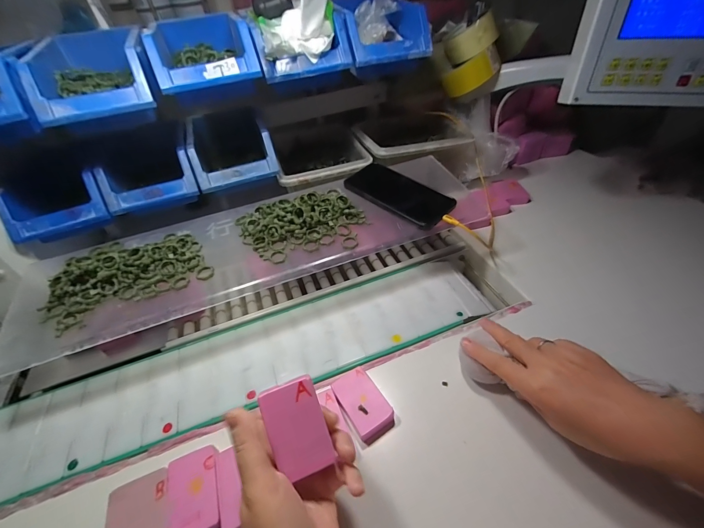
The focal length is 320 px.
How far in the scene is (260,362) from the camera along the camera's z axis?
0.401 meters

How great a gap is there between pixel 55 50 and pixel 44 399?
0.465 m

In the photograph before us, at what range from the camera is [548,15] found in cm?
83.5

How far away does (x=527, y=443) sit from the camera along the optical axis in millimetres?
325

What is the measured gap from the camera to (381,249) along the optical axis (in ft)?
1.354

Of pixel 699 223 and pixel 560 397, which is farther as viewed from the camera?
pixel 699 223

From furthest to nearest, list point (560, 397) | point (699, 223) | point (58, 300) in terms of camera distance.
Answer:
point (699, 223) > point (58, 300) > point (560, 397)

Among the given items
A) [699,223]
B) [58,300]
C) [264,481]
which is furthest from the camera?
[699,223]

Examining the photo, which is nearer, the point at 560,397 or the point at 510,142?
the point at 560,397

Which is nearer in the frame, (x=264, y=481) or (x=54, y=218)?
(x=264, y=481)

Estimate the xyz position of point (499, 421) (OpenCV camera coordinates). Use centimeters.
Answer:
(15.9, 17.0, 34.0)

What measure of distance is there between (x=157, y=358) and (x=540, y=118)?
2.934 ft

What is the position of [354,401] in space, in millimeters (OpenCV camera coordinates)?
(3, 152, 351)

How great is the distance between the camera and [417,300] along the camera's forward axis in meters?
0.450

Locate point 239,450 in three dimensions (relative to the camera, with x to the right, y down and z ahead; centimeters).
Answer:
(-7.7, 12.7, 21.6)

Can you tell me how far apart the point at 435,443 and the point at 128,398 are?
1.181 feet

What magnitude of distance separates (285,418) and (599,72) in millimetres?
543

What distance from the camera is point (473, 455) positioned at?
32.1 cm

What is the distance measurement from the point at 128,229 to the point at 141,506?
529 mm

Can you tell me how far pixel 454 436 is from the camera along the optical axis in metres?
0.334

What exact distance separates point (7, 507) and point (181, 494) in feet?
0.602

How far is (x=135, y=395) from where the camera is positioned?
0.383m

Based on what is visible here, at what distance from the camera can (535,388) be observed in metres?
0.288
